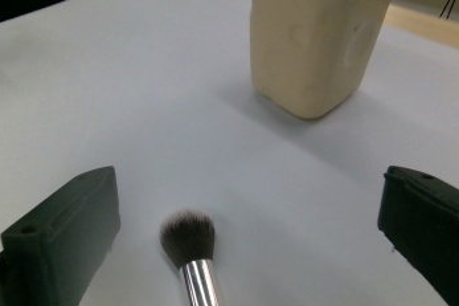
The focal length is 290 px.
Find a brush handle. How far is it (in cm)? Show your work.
Position in the image: (197, 270)
Edges: (187, 293), (215, 287)
Span in pixels = √((215 - 187)² + (293 - 287)²) = 29 px
Real span ≈ 1.6 cm
Depth = focal length · real span / span in pixels = 290 · 1.6 / 29 = 16.0 cm
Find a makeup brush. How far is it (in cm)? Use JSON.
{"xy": [187, 235], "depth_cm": 16.8}
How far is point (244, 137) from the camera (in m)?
0.246
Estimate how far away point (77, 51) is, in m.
0.366
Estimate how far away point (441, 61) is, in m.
0.286
